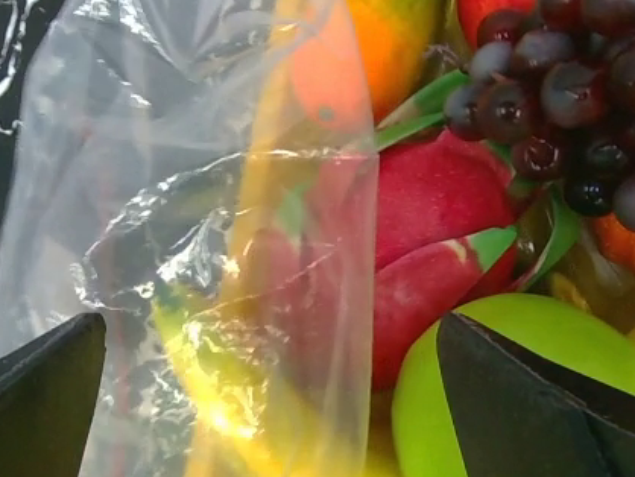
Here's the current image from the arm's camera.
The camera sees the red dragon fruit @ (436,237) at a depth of 20 centimeters.
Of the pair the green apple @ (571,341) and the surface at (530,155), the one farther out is the surface at (530,155).
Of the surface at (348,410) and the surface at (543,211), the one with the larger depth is the surface at (543,211).
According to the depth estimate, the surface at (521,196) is 23 centimeters from the camera.
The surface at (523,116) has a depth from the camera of 19 centimeters.
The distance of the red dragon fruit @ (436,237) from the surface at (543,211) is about 6 centimeters.
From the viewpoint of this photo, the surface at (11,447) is 9 centimeters away.
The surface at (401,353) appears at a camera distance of 21 centimeters.
